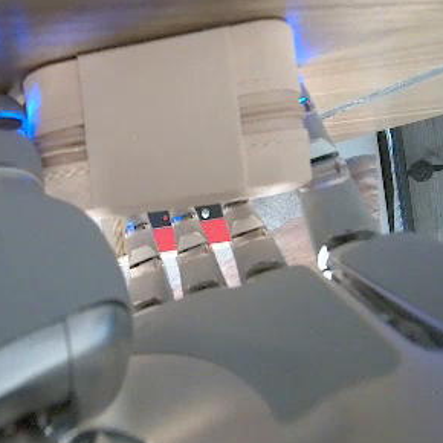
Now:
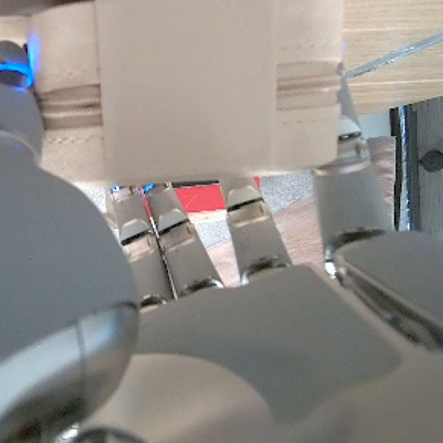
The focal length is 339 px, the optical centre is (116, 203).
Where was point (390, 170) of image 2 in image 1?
[375, 186]
